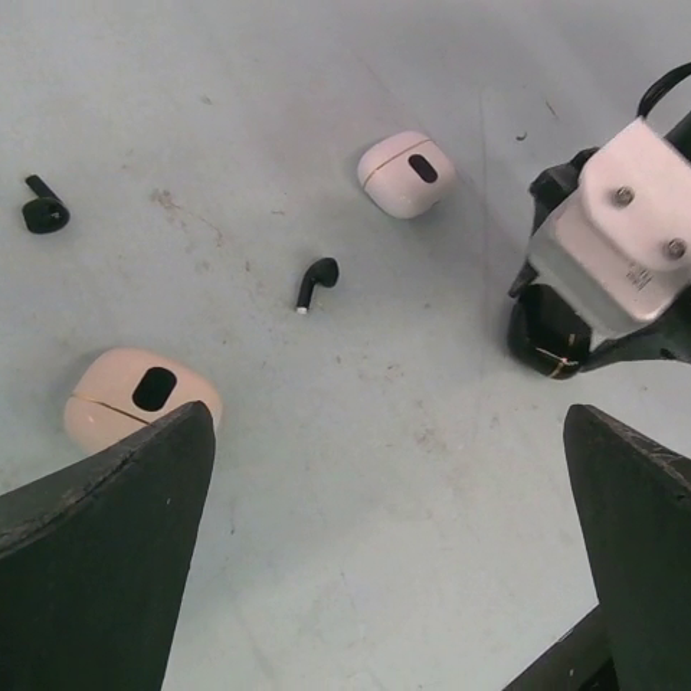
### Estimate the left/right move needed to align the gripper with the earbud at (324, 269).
left by 31 millimeters

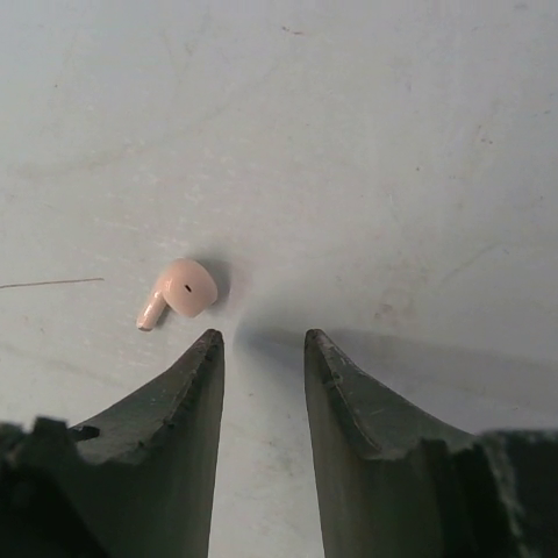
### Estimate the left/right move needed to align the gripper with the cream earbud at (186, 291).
left by 23 millimeters

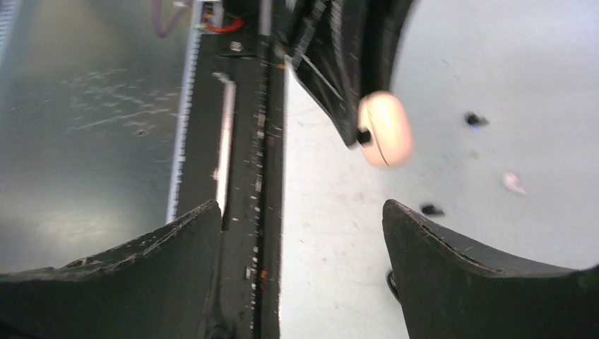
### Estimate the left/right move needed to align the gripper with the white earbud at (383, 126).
right by 56 millimeters

